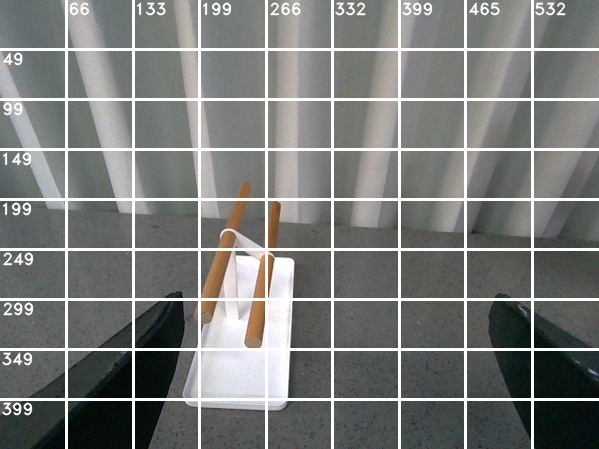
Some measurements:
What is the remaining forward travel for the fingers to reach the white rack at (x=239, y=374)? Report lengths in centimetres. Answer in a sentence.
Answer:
The forward offset of the white rack at (x=239, y=374) from the gripper's fingertips along the approach axis is 19.9 centimetres.
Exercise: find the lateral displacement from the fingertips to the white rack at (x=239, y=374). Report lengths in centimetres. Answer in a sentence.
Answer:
Taken left-right from the claw, the white rack at (x=239, y=374) is located 7.5 centimetres to the left.
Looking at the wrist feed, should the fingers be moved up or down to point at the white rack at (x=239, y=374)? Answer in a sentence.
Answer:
From the wrist cam's viewpoint, getting the tool on the white rack at (x=239, y=374) means going down.
